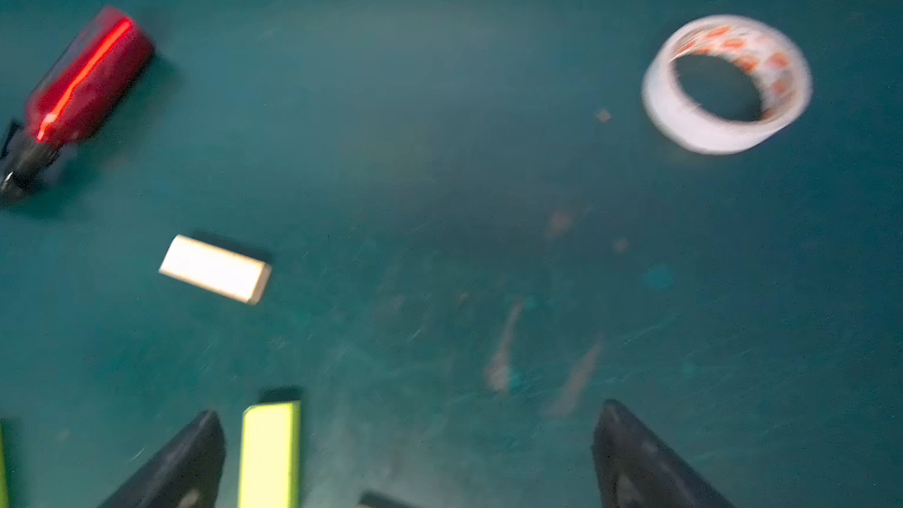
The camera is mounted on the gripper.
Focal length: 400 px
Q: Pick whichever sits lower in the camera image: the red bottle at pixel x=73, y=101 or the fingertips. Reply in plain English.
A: In the camera image, the fingertips appear lower than the red bottle at pixel x=73, y=101.
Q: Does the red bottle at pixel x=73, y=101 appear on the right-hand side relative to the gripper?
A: no
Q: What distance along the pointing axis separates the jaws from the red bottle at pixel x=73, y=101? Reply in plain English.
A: In the gripper's forward direction, the gap from the tips to the red bottle at pixel x=73, y=101 measures 261 millimetres.
